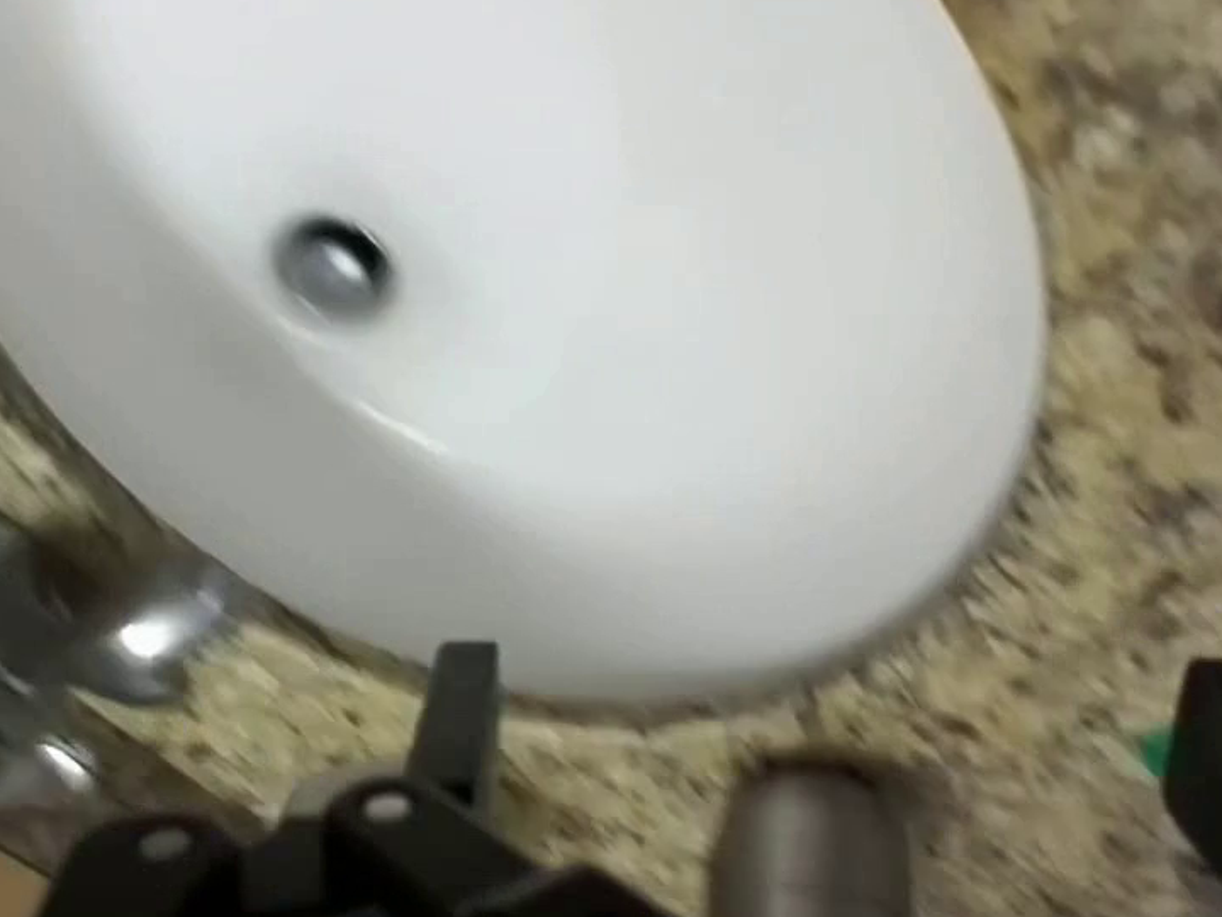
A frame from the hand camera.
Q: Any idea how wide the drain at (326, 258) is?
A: 3.9 cm
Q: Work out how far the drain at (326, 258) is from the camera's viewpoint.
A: 41.2 cm
